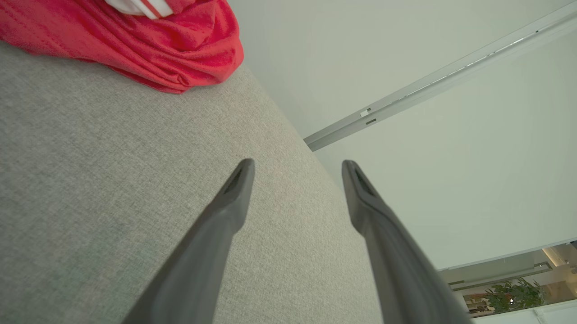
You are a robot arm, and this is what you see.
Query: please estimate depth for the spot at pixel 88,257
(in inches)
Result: 4.6 in from the camera.
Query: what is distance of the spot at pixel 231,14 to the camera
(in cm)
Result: Depth: 24.9 cm.
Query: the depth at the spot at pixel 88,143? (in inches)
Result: Roughly 5.4 in from the viewpoint.
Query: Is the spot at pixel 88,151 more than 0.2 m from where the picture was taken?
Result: no
